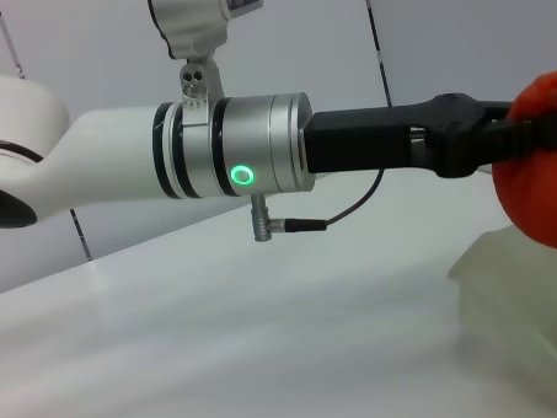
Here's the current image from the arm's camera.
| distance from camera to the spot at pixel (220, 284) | 68.5 centimeters |
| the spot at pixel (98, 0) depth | 80.5 centimeters |
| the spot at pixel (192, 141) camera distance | 41.7 centimeters |
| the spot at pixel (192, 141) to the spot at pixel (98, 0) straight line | 45.3 centimeters |
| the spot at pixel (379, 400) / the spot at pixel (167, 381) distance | 16.7 centimeters |
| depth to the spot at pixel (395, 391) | 45.6 centimeters |
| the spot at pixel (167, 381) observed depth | 54.2 centimeters |
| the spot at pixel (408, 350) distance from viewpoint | 49.5 centimeters |
